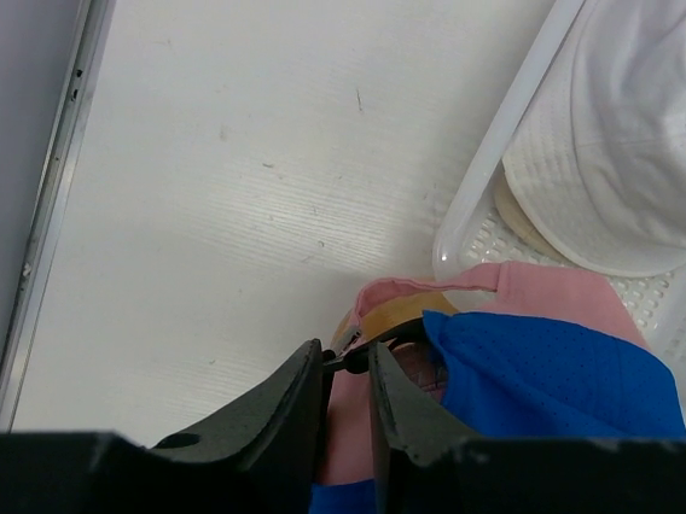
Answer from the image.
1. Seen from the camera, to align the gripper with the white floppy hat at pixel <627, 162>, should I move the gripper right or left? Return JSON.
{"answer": "right"}
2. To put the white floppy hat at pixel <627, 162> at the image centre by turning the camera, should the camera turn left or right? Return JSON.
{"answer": "right"}
